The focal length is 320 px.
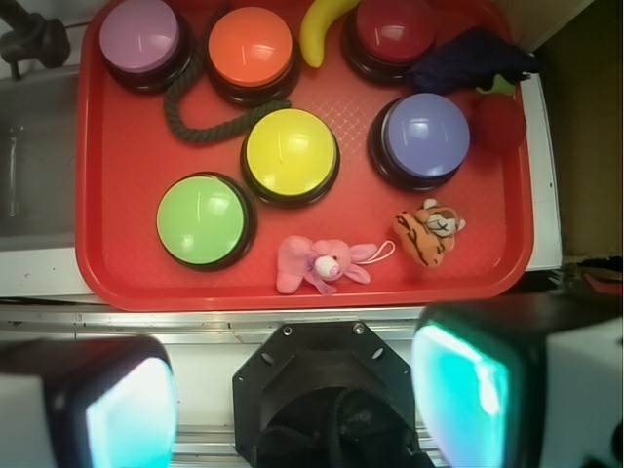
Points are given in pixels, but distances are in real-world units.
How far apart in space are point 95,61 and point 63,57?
3.7 centimetres

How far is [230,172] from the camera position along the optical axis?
0.961 feet

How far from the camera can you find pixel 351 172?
0.294 meters

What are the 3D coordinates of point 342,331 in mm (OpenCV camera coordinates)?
(39, 78, 270)

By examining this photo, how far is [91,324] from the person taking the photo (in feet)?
0.935

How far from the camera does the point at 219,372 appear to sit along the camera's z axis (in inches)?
11.16

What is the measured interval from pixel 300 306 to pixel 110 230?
0.186 m

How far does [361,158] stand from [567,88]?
219mm

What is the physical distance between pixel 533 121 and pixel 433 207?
14.9 cm

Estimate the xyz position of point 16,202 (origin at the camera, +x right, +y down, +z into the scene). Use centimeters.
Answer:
(-27.1, -3.5, 28.9)

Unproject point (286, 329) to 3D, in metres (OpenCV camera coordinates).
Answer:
(-0.009, 0.076, 0.271)

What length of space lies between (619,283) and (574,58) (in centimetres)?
21.5

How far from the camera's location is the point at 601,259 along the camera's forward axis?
0.887 ft

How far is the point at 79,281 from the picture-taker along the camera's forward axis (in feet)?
0.941

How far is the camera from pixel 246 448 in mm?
266

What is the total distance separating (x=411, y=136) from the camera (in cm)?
26.2

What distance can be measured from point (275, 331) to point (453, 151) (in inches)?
8.30

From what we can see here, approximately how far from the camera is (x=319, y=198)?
28.8 centimetres
